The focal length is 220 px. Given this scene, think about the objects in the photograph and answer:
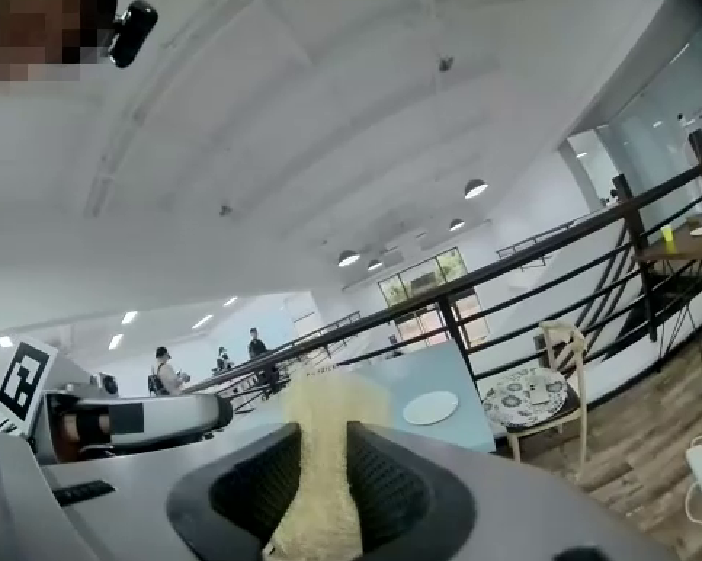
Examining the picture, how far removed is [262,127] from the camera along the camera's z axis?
254.1cm

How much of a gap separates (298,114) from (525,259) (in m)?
3.065

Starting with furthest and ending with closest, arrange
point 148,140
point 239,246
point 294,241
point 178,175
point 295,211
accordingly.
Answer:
point 294,241, point 295,211, point 239,246, point 178,175, point 148,140

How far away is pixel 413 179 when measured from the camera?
510.1 centimetres

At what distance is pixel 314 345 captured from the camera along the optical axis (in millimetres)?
1505

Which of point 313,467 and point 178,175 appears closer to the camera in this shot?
point 313,467

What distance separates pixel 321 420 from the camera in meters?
0.098

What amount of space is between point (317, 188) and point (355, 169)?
0.803 metres

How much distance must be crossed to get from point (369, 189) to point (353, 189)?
0.428 metres

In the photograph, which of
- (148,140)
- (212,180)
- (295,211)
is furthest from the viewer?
(295,211)

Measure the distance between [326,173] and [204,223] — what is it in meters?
2.286

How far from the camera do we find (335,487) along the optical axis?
82 mm

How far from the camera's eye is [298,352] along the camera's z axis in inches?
61.00

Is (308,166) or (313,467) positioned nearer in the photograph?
(313,467)

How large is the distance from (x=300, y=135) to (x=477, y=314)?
3.232 m

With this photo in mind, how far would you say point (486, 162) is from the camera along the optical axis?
15.507 ft

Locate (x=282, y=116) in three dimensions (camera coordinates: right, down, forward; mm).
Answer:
(-824, -2179, 2565)

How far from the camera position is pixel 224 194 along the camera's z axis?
311.1cm

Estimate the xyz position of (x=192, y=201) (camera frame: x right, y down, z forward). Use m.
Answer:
(-2.340, -1.290, 2.844)

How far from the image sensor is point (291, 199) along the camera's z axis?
13.399 feet

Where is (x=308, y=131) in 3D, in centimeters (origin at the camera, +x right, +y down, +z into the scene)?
(-55.6, -219.0, 297.0)

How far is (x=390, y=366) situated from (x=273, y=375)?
42.51 inches

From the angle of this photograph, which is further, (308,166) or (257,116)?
(308,166)
